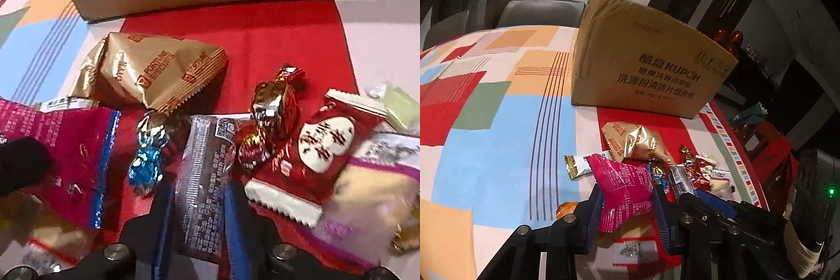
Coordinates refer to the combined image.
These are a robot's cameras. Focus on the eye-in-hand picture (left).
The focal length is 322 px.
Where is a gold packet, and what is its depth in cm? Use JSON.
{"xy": [152, 72], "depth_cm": 14.9}
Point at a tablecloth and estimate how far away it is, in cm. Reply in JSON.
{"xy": [375, 36], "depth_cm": 17.5}
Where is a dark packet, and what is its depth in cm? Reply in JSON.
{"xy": [202, 192], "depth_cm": 11.8}
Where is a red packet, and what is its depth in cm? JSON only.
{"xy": [314, 156], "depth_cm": 11.8}
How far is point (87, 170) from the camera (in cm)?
13.1
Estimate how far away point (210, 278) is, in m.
0.100
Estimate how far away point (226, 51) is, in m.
0.194
